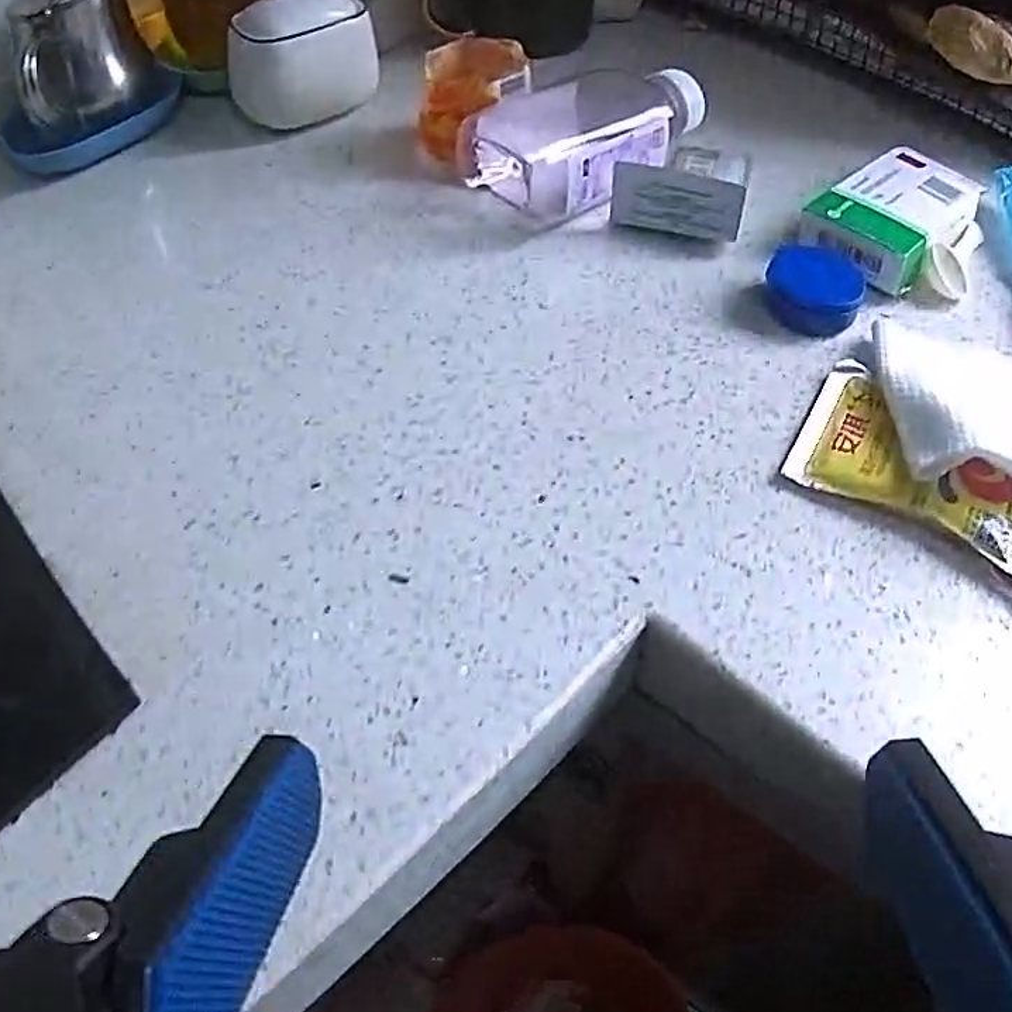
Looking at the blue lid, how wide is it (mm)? roughly 45 mm
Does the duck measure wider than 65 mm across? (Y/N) I'd need a view that shows the duck, and this one doesn't.
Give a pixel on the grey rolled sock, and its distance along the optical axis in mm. There isn't a grey rolled sock in this view.
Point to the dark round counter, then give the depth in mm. I can't find the dark round counter in this picture.
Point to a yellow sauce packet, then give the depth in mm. (912, 471), 310 mm
